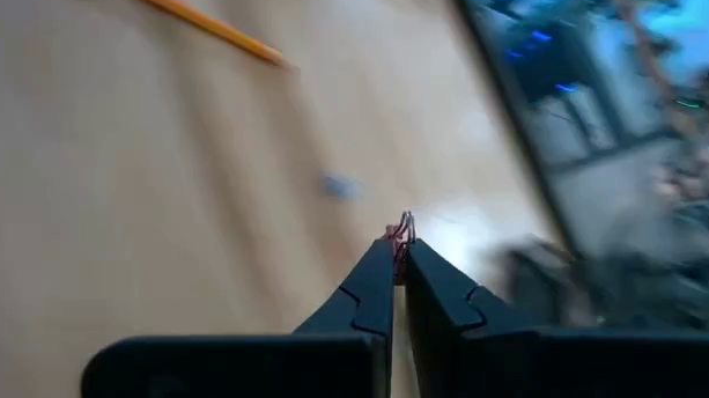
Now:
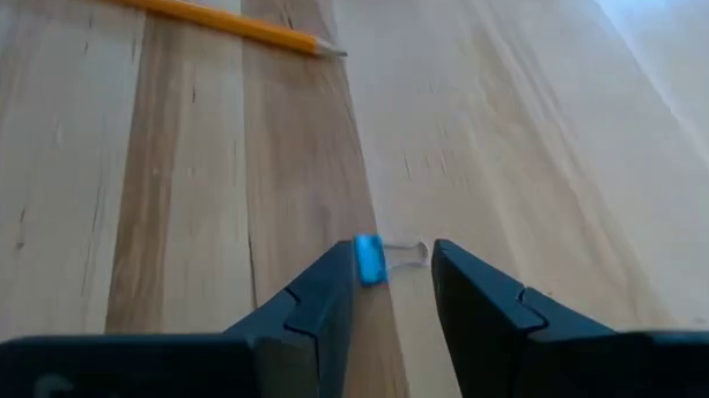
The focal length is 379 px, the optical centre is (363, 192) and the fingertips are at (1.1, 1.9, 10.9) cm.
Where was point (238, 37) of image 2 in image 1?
[224, 41]
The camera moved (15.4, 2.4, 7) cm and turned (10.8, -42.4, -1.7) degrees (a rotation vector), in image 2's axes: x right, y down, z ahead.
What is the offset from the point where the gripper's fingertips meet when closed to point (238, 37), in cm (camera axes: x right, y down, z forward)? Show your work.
Same point in image 1: (224, 41)
Lens distortion: small
With the camera's turn undone = (224, 41) rotated by (-10.8, 42.4, 1.7) degrees = (522, 120)
Parallax in x = 522 − 238 = 284 px
Pixels from centre = 522 − 363 = 159 px
Depth = (focal length × move right − pixels from centre × move ahead) ÷ parallax = (379 × 15.4 − 159 × 7) ÷ 284 = (5836.6 − 1113) ÷ 284 = 4723.6 ÷ 284 = 16.6 cm
Right of the camera = (x − centre x) × depth ÷ focal length = (238 − 363) × 16.6 ÷ 379 = -5.5 cm
Down from the camera = (y − centre y) × depth ÷ focal length = (37 − 192) × 16.6 ÷ 379 = -6.8 cm
From the fingertips = (right, down, depth) − fingertips = (-5.5, -6.8, 16.6) − (1.1, 1.9, 10.9) = (-6.6, -8.7, 5.7) cm
Between the fingers? no
